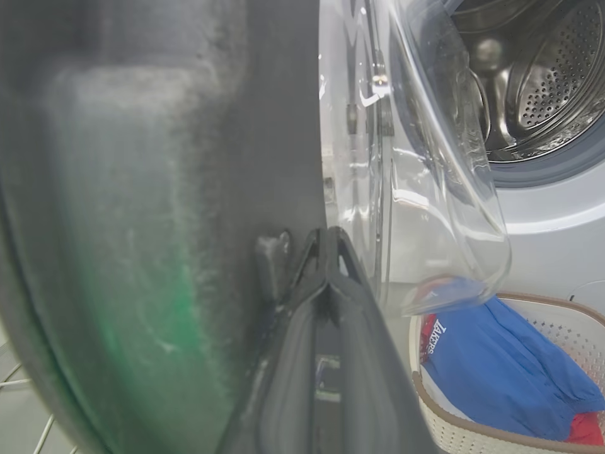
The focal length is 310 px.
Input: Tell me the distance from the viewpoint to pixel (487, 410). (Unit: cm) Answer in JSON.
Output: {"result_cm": 41.5}
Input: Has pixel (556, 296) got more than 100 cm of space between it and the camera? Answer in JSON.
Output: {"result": false}
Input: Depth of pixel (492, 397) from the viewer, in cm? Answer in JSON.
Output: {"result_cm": 41.7}
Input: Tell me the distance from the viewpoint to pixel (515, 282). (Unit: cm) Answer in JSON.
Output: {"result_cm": 55.6}
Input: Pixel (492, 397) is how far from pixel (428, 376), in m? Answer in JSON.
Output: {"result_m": 0.090}
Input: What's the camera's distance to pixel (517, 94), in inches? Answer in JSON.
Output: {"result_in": 27.5}
